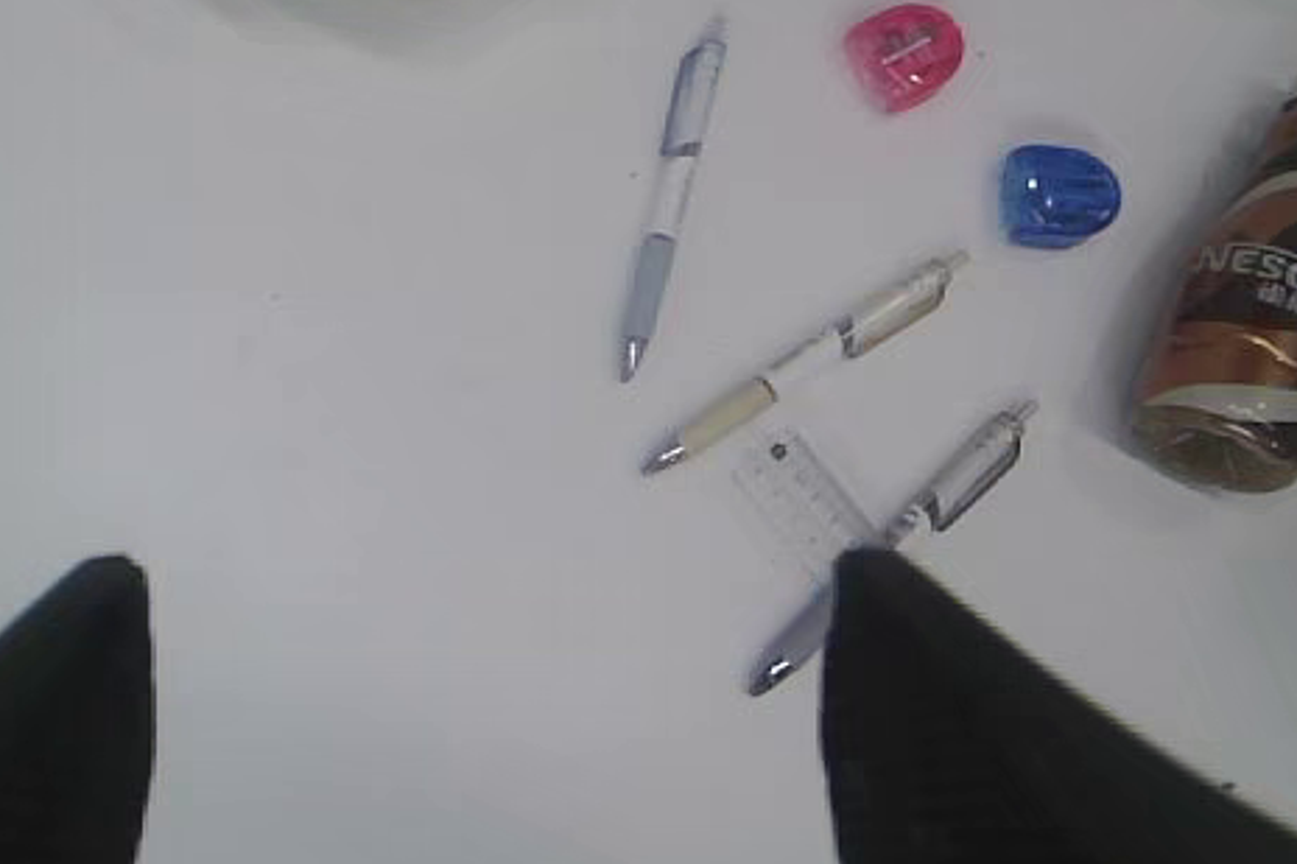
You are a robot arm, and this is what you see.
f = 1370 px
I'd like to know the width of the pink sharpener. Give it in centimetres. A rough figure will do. 4 cm
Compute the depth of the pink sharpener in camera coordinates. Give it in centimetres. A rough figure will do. 52 cm
